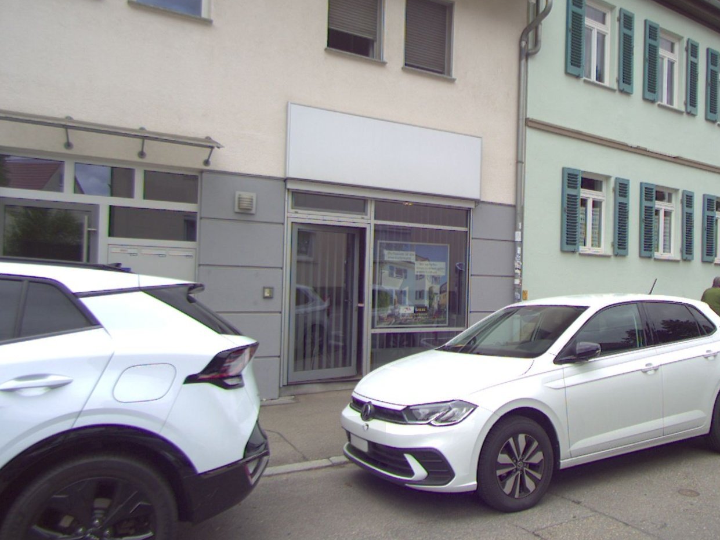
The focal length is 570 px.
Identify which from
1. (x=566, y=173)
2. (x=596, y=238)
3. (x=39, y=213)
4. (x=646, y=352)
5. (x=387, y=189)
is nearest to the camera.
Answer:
(x=646, y=352)

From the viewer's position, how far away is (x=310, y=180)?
25.2 ft

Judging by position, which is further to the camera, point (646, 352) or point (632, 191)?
point (632, 191)

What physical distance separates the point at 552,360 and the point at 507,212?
17.3 ft

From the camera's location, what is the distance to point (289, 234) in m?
7.67

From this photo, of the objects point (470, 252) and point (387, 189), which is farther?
point (470, 252)

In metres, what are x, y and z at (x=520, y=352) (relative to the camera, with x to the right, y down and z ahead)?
(1.16, 0.57, 4.00)

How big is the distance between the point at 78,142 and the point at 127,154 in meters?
0.48

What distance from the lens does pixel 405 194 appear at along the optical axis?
8228 mm

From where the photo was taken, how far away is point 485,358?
4.06m

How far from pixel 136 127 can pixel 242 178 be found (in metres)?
1.26

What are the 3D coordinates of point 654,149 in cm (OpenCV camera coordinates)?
(581, -229, 1064)

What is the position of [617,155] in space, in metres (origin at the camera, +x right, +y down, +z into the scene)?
(4.83, -2.07, 10.20)

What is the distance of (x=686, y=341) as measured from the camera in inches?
187

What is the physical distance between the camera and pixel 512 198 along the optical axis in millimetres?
9000

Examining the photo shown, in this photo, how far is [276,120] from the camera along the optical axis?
7.58 m

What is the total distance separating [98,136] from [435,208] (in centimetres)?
469

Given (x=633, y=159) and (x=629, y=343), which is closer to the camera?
(x=629, y=343)

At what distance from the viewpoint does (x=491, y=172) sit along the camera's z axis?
29.1ft

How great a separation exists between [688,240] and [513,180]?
518 centimetres

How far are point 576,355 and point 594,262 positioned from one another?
647 centimetres

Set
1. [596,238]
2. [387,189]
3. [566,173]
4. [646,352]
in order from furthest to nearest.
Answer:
1. [596,238]
2. [566,173]
3. [387,189]
4. [646,352]

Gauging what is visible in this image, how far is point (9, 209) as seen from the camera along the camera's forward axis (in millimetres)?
8556
